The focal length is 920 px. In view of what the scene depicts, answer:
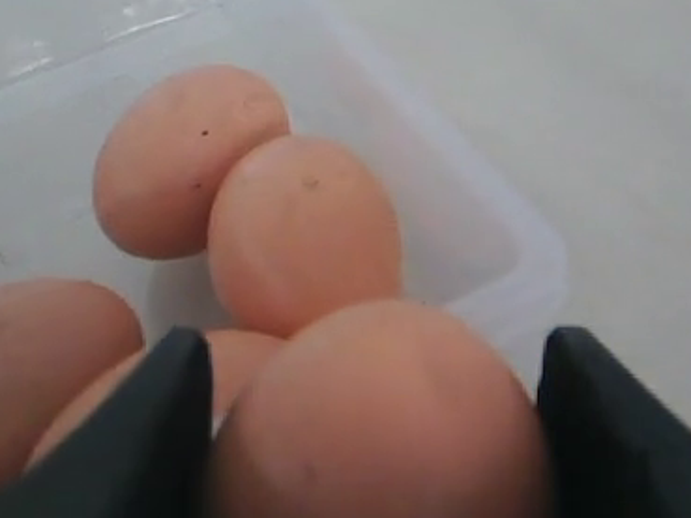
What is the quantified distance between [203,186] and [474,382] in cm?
13.5

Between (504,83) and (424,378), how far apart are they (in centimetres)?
21.1

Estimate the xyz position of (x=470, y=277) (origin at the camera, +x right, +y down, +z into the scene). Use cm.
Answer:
(3.1, 0.5, 23.1)

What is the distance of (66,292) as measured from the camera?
0.197 metres

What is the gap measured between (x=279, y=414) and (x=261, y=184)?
0.110 metres

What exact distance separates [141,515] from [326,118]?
0.212m

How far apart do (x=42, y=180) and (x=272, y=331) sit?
136 millimetres

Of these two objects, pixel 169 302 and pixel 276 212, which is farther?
pixel 169 302

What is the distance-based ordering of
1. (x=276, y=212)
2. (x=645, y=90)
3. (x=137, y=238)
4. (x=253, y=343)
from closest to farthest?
(x=253, y=343)
(x=276, y=212)
(x=137, y=238)
(x=645, y=90)

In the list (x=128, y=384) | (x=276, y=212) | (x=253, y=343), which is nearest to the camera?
(x=128, y=384)

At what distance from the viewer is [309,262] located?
186mm

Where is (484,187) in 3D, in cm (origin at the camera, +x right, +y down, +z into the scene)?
(3.9, -2.0, 25.6)

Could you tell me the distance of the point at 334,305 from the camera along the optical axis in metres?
0.186

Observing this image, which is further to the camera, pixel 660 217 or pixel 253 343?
pixel 660 217

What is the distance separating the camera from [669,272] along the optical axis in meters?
0.220

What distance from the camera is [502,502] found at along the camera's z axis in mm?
92

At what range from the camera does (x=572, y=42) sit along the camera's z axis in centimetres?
29.9

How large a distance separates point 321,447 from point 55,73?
0.281m

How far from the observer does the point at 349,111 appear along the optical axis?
11.53 inches

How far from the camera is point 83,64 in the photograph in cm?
33.8

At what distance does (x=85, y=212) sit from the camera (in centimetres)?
27.5

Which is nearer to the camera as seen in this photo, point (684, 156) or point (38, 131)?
point (684, 156)

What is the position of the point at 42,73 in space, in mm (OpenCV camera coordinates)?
(-110, -68, 337)
